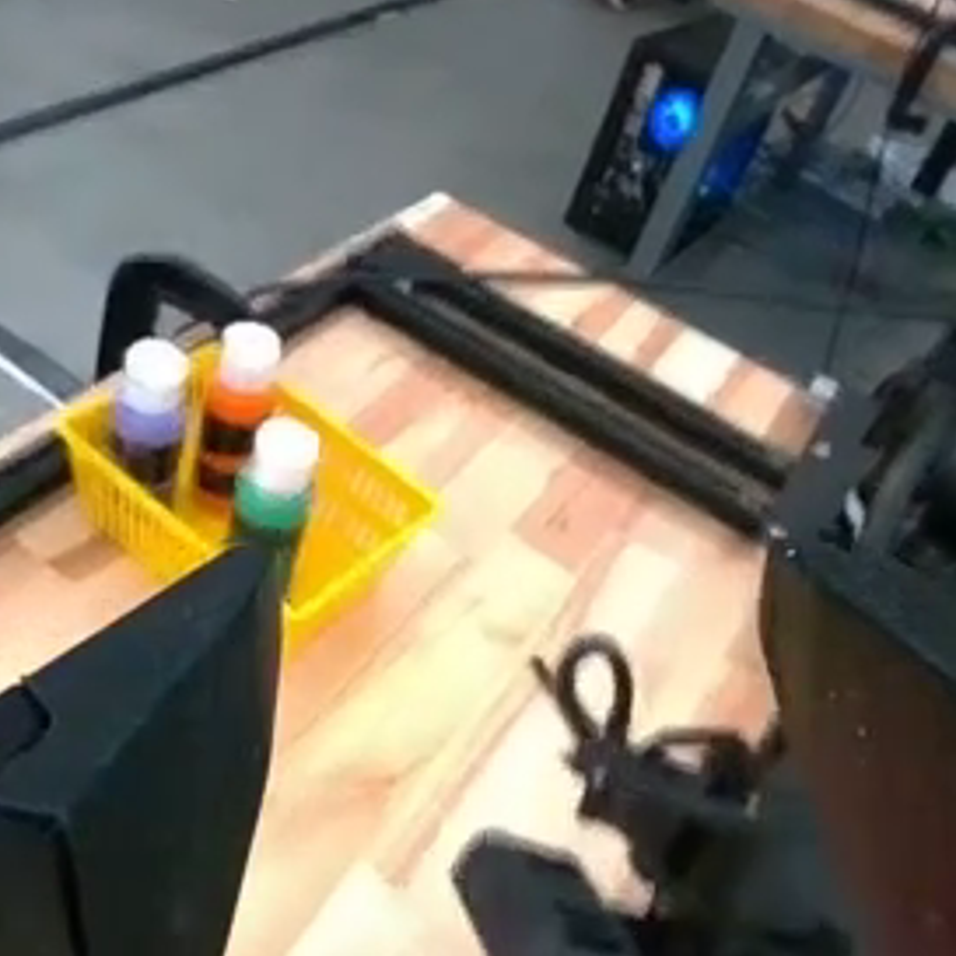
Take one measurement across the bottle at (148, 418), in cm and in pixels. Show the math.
Real size ≈ 6.8 cm
Edges: (144, 483), (154, 340)
Size in pixels = √((154 - 144)² + (483 - 340)²) = 143 px
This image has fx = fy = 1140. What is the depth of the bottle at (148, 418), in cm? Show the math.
Distance from the camera = focal length · real size / size in pixels = 1140 · 6.8 / 143 = 54.2 cm
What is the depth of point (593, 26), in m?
4.02
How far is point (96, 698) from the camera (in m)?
0.07
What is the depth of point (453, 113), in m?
3.16
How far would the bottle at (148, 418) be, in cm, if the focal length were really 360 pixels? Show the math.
Distance from the camera = focal length · real size / size in pixels = 360 · 6.8 / 143 = 17.1 cm
